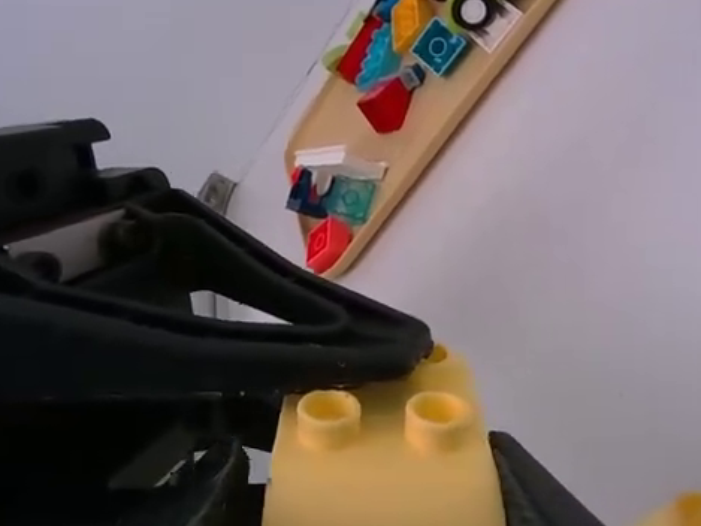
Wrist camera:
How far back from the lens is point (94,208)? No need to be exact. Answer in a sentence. Point (94,208) has a depth from the camera of 13 cm.
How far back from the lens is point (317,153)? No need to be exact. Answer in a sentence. Point (317,153) has a depth from the camera of 48 cm.
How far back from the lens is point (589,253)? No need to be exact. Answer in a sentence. Point (589,253) has a depth from the camera of 27 cm.
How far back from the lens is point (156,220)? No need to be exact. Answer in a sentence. Point (156,220) has a depth from the camera of 13 cm.
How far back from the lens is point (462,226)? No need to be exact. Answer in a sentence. Point (462,226) has a depth from the camera of 36 cm.
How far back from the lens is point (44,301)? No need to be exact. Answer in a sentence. Point (44,301) has a depth from the camera of 10 cm.
